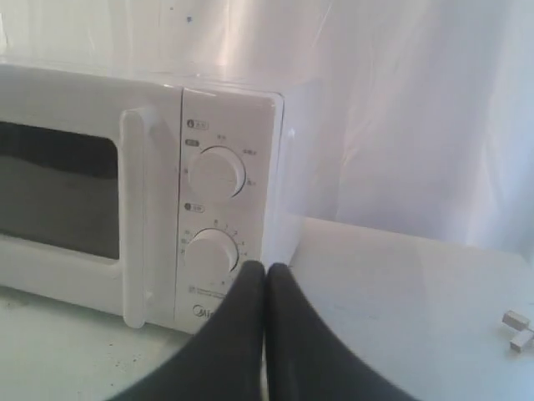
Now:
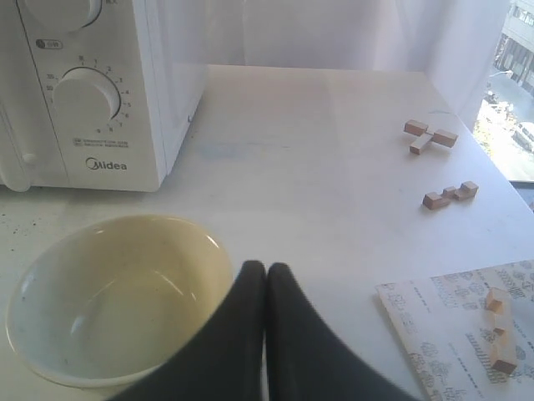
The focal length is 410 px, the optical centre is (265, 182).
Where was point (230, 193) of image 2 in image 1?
hidden
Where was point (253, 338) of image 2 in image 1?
on the gripper
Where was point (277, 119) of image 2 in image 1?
[368, 283]
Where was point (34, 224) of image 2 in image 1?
[134, 359]
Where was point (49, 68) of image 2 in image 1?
[188, 226]
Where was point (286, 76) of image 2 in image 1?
[377, 238]
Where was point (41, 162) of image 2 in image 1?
[156, 301]
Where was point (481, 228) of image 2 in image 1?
out of view
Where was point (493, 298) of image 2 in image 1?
out of view
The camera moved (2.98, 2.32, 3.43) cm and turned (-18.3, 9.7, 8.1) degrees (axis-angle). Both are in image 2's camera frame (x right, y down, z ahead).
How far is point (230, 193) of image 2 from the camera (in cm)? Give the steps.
Same point in image 1: hidden, so can't triangulate
Depth ~ 41.4 cm
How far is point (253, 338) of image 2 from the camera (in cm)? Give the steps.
Same point in image 1: it moves with the camera, so can't triangulate
Depth ~ 7.8 cm
